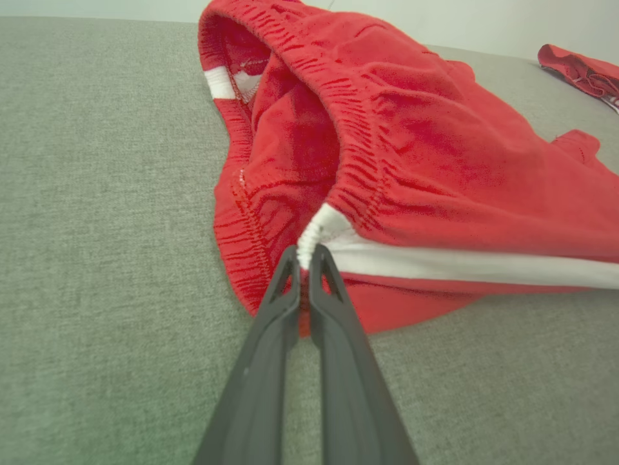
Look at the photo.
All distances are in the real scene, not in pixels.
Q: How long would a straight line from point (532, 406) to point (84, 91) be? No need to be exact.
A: 11 in.
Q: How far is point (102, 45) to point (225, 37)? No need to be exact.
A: 5 in.
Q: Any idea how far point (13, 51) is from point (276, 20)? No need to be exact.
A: 8 in.
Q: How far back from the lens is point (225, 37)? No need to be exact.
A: 7 in.
